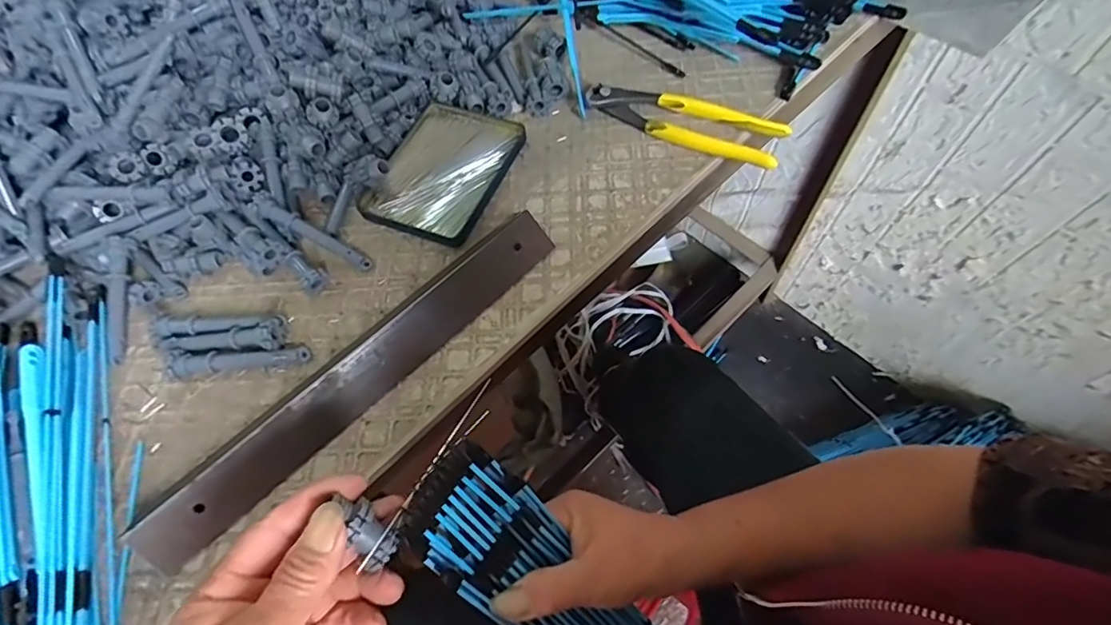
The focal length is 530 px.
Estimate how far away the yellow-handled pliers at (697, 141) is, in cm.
43.4
